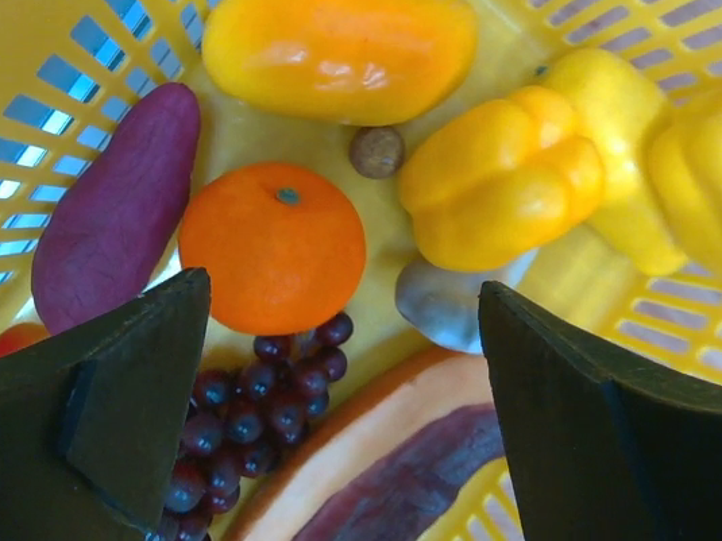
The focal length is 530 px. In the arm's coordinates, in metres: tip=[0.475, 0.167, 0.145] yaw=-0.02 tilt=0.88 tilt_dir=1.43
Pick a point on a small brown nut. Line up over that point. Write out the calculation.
Small brown nut: at (377, 153)
Spot straight below the gripper: (323, 270)
Offset right in the image ~ 0.028 m
Offset up in the image ~ 0.051 m
Image right, in the arm's axes = (cos(yaw), sin(yaw)) = (cos(-0.02), sin(-0.02)) = (1.000, -0.020)
Image up, in the arm's axes = (-sin(yaw), cos(yaw)) = (0.020, 1.000)
Move = offset right * image right + offset up * image up = 0.028 * (1.000, -0.020) + 0.051 * (0.020, 1.000) = (0.029, 0.050) m
Target = tip + move = (0.475, 0.167) + (0.029, 0.050) = (0.504, 0.217) m
Distance to move = sqrt(0.029**2 + 0.050**2) = 0.058 m
Lined up already (within 0.02 m)? 0.058 >= 0.02, so no
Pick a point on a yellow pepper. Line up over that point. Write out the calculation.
Yellow pepper: at (505, 177)
Spot straight below the gripper: (323, 270)
Offset right in the image ~ 0.065 m
Offset up in the image ~ 0.036 m
Image right, in the arm's axes = (cos(yaw), sin(yaw)) = (cos(-0.02), sin(-0.02)) = (1.000, -0.020)
Image up, in the arm's axes = (-sin(yaw), cos(yaw)) = (0.020, 1.000)
Move = offset right * image right + offset up * image up = 0.065 * (1.000, -0.020) + 0.036 * (0.020, 1.000) = (0.066, 0.035) m
Target = tip + move = (0.475, 0.167) + (0.066, 0.035) = (0.541, 0.202) m
Distance to move = sqrt(0.066**2 + 0.035**2) = 0.075 m
Lined up already (within 0.02 m)? 0.075 >= 0.02, so no
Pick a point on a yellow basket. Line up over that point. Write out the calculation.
Yellow basket: at (58, 4)
Spot straight below the gripper: (323, 270)
Offset right in the image ~ -0.079 m
Offset up in the image ~ 0.074 m
Image right, in the arm's axes = (cos(yaw), sin(yaw)) = (cos(-0.02), sin(-0.02)) = (1.000, -0.020)
Image up, in the arm's axes = (-sin(yaw), cos(yaw)) = (0.020, 1.000)
Move = offset right * image right + offset up * image up = -0.079 * (1.000, -0.020) + 0.074 * (0.020, 1.000) = (-0.078, 0.076) m
Target = tip + move = (0.475, 0.167) + (-0.078, 0.076) = (0.397, 0.243) m
Distance to move = sqrt((-0.078)**2 + 0.076**2) = 0.109 m
Lined up already (within 0.02 m)? 0.109 >= 0.02, so no
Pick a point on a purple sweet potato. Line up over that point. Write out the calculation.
Purple sweet potato: at (112, 224)
Spot straight below the gripper: (323, 270)
Offset right in the image ~ -0.082 m
Offset up in the image ~ 0.015 m
Image right, in the arm's axes = (cos(yaw), sin(yaw)) = (cos(-0.02), sin(-0.02)) = (1.000, -0.020)
Image up, in the arm's axes = (-sin(yaw), cos(yaw)) = (0.020, 1.000)
Move = offset right * image right + offset up * image up = -0.082 * (1.000, -0.020) + 0.015 * (0.020, 1.000) = (-0.082, 0.017) m
Target = tip + move = (0.475, 0.167) + (-0.082, 0.017) = (0.393, 0.184) m
Distance to move = sqrt((-0.082)**2 + 0.017**2) = 0.084 m
Lined up already (within 0.02 m)? 0.084 >= 0.02, so no
